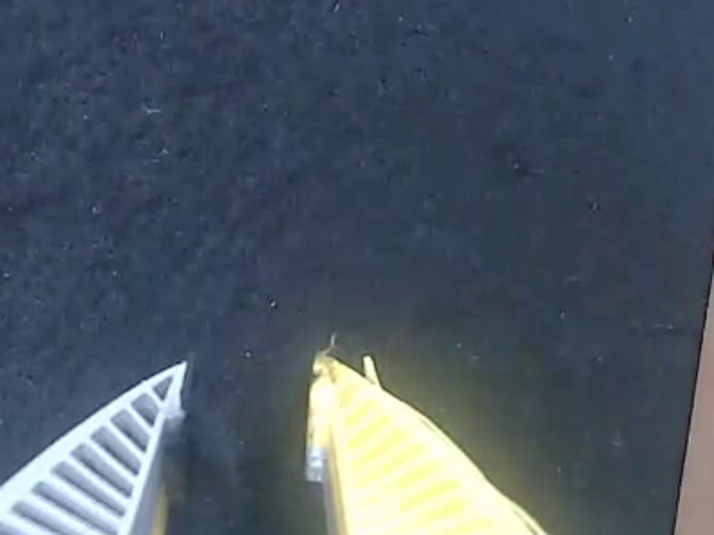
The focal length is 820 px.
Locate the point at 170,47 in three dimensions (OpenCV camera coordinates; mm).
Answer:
(-49, -58, 214)

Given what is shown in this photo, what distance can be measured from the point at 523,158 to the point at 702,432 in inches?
3.39

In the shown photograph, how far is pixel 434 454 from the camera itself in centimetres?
11.5

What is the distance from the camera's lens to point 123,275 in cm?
18.4

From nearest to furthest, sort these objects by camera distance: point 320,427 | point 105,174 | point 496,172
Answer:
point 320,427
point 105,174
point 496,172

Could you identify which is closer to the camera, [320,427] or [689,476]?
[320,427]

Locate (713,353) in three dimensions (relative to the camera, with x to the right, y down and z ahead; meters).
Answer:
(0.094, 0.023, 0.226)

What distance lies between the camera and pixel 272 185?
0.677 feet

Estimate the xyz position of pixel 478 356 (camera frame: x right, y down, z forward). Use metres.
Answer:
(0.030, 0.022, 0.207)

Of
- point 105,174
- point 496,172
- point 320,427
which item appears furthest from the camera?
point 496,172

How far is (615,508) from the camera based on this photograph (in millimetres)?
203

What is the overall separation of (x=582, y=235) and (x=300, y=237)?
82mm

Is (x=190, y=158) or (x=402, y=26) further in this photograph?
(x=402, y=26)

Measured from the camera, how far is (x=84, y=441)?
4.62 inches

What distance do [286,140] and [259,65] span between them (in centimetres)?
2.4

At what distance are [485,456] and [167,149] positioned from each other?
0.107 meters

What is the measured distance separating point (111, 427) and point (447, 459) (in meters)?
0.050

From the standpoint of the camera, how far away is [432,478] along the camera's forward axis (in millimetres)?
110

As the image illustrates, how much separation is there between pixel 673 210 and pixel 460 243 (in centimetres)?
7.2

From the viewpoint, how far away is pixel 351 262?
205 millimetres

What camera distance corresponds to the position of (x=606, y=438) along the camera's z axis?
210 millimetres

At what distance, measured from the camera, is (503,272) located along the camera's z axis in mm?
220

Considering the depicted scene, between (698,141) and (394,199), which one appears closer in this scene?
(394,199)
